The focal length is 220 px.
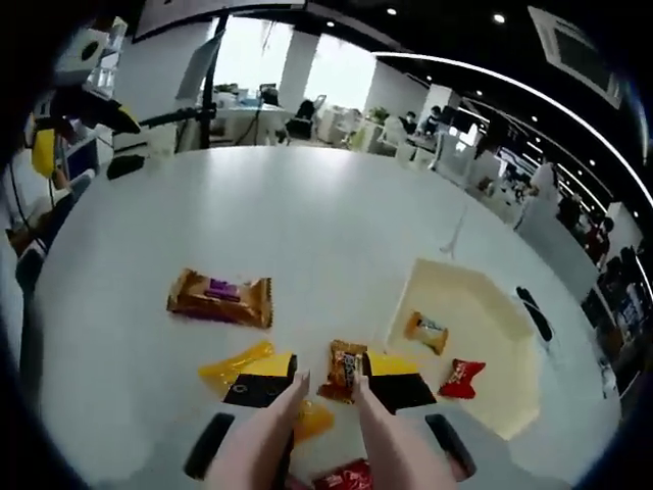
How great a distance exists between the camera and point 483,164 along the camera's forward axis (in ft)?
4.720

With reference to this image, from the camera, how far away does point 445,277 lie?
0.215 meters

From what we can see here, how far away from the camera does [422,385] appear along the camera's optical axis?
0.227 ft

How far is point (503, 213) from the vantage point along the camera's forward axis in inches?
69.25

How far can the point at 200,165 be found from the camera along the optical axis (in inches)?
13.78

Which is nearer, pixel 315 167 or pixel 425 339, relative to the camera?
pixel 425 339

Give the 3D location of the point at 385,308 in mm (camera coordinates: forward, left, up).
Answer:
(194, -51, -53)

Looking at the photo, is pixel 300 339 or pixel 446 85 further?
pixel 446 85

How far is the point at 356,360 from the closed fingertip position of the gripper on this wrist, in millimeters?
23

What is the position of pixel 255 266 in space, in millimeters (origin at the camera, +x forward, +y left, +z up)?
(196, 71, -13)

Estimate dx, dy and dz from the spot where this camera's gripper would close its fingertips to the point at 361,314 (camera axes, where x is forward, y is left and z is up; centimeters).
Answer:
(5.6, -1.6, 0.1)

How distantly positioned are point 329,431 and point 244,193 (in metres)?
0.307

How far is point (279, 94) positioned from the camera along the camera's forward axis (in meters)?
3.606

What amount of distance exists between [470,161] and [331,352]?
1987 mm

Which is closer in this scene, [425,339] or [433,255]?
[425,339]

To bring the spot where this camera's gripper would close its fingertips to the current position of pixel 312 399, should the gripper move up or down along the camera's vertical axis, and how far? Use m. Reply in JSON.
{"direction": "down", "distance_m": 0.041}

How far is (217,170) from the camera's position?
34.1cm

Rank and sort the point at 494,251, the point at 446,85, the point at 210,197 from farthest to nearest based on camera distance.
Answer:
1. the point at 446,85
2. the point at 494,251
3. the point at 210,197

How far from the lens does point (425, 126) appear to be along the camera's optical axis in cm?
356.8

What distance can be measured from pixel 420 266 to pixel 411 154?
647 mm

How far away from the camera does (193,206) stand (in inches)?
9.59

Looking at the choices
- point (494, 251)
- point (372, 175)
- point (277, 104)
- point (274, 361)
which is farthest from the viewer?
point (277, 104)

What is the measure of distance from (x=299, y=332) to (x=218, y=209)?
0.193 m

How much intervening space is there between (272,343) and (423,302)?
147mm

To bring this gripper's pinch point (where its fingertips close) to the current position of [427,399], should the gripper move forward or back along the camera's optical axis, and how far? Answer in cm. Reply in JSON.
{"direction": "back", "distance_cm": 6.8}

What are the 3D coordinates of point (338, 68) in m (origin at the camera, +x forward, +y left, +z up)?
(3.676, -0.177, 4.299)

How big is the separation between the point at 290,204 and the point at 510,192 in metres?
2.641
